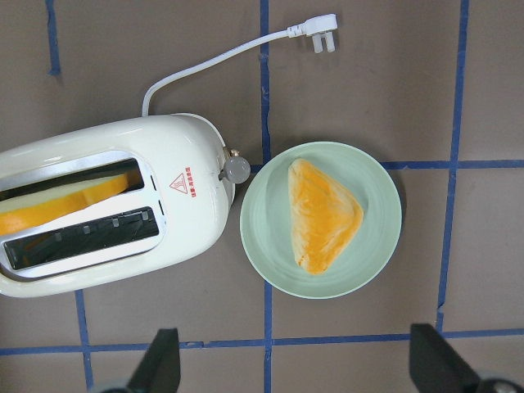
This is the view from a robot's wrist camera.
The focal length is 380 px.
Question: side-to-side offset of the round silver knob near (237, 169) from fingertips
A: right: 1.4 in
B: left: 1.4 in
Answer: B

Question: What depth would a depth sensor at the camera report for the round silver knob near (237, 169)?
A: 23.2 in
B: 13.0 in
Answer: B

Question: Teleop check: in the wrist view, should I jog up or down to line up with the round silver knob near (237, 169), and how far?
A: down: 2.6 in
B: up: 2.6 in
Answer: B

